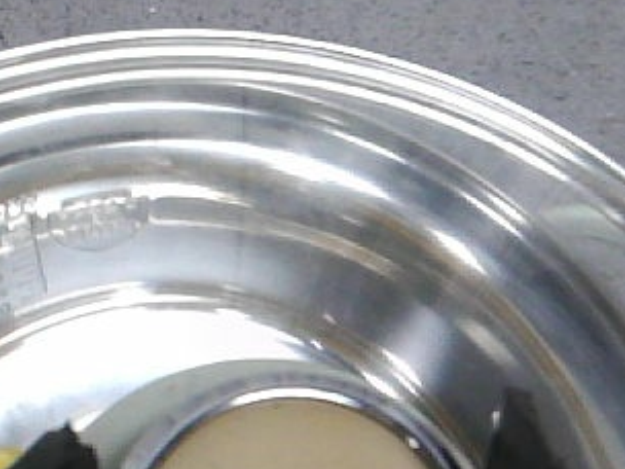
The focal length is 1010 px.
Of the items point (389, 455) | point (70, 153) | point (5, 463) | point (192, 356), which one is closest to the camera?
point (389, 455)

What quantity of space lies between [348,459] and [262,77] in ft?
0.40

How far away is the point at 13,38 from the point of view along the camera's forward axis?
431 millimetres

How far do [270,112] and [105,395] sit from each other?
0.371ft

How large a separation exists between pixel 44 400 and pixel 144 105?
110 millimetres

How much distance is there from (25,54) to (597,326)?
0.474 feet

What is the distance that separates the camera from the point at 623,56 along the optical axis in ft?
1.55

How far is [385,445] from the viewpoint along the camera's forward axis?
11.1 centimetres

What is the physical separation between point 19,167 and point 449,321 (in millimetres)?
115

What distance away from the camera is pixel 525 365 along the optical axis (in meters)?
0.25

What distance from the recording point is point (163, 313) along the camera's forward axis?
0.931 ft

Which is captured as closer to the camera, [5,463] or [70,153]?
[70,153]

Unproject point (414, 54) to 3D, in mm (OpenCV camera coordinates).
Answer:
(46, -81, 458)

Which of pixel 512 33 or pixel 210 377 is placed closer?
pixel 210 377

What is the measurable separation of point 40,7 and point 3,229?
0.23m

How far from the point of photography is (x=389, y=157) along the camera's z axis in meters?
0.25

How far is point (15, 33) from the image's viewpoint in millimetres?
433

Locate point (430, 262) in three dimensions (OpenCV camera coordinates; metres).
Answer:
(0.031, 0.007, 0.262)

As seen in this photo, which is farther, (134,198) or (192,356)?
(192,356)

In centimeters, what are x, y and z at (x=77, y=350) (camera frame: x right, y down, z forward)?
(-6.8, 3.3, 28.8)

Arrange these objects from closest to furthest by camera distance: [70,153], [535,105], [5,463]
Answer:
1. [70,153]
2. [5,463]
3. [535,105]

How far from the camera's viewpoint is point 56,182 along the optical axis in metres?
0.23

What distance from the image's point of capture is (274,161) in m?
0.23
